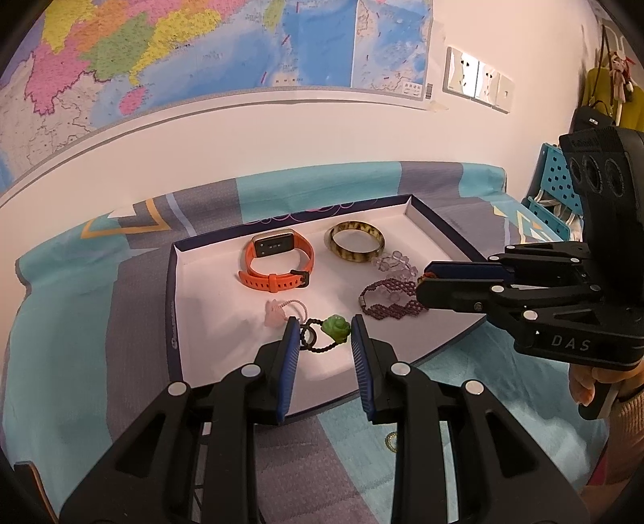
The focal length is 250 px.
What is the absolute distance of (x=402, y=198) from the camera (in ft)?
1.014

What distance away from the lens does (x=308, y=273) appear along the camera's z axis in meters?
0.214

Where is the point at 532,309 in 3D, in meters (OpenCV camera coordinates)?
(0.099, 0.023, 0.084)

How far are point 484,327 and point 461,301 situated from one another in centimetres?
12.1

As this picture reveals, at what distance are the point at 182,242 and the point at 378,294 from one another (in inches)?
7.85

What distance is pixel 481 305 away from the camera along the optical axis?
11.0 centimetres

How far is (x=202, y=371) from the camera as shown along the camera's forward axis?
0.157 meters

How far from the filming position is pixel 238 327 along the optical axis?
18.9 cm

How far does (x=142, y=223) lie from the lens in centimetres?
25.4

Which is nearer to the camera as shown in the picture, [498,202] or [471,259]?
[471,259]

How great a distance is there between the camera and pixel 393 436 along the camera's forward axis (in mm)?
133

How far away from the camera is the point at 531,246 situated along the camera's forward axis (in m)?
0.136

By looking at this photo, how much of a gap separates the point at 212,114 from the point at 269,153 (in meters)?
0.093

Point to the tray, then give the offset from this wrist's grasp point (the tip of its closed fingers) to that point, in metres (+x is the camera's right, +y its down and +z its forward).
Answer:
[177,306], offset (-0.125, 0.005, 0.052)

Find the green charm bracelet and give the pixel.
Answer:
(336,329)

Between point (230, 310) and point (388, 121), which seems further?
point (388, 121)

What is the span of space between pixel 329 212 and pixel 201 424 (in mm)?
245

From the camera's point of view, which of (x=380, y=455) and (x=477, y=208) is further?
(x=477, y=208)

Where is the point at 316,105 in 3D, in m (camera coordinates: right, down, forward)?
(-0.010, -0.199, 0.276)
